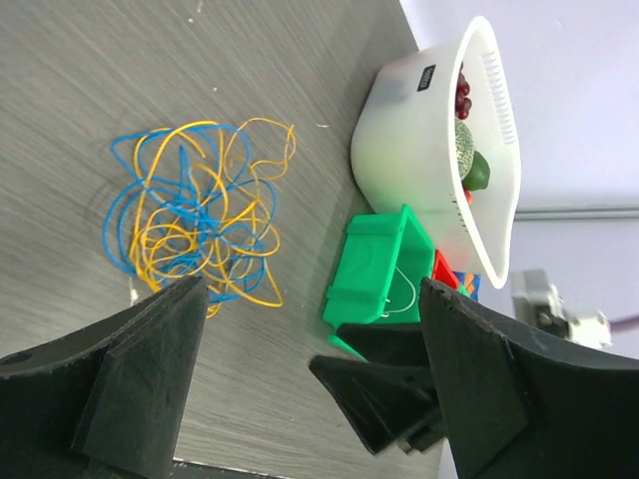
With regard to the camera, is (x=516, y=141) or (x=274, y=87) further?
(x=516, y=141)

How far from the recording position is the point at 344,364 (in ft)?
0.934

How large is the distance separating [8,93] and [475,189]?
65.5 centimetres

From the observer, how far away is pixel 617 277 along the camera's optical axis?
2.858ft

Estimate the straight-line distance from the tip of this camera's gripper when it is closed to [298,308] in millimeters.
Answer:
292

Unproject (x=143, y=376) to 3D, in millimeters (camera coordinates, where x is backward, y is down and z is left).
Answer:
(-97, 34, 44)

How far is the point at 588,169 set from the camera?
85.8 cm

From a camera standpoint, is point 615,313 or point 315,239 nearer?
point 315,239

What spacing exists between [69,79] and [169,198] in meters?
0.100

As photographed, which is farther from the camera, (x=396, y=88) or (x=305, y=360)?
(x=396, y=88)

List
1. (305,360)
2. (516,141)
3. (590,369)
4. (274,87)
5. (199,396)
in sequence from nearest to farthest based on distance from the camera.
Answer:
(590,369), (199,396), (274,87), (305,360), (516,141)

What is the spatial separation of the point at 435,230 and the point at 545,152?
0.521 m

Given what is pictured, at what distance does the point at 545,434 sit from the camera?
0.227 ft

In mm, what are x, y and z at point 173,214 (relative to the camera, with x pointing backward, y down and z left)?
(-310, -22, 117)

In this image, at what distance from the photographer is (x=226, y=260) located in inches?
13.90

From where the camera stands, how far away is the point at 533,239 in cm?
101.4

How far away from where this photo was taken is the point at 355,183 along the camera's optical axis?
1.738ft

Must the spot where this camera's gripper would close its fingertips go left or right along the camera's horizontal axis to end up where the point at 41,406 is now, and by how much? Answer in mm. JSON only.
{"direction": "left", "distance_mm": 41}

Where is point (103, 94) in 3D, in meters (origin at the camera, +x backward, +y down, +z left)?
(-0.266, -0.101, 0.149)

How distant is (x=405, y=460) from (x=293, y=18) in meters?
0.688

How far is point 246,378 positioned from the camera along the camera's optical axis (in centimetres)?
37.4

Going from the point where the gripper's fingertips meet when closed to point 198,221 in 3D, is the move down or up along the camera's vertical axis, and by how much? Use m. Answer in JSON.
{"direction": "up", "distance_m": 0.035}

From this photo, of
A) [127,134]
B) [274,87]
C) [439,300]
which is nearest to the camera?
[439,300]

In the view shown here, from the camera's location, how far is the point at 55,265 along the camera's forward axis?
244 millimetres

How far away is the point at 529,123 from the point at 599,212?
1.082ft

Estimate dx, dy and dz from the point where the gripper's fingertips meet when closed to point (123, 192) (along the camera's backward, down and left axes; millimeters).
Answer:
(-118, -52, 132)

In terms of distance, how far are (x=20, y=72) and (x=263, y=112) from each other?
203 mm
